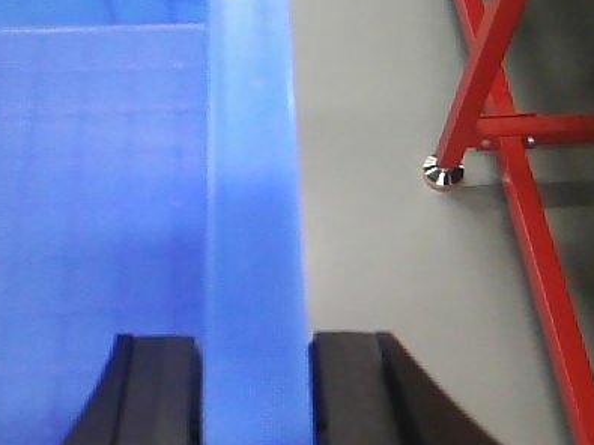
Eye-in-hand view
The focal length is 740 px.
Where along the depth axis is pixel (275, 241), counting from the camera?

Maybe 12 cm.

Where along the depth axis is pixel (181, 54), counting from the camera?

Maybe 31 cm.

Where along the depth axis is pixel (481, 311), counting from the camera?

Maybe 129 cm.

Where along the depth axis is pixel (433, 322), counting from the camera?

Maybe 129 cm.

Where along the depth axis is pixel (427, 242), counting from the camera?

Maybe 136 cm.

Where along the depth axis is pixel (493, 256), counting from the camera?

Maybe 134 cm.

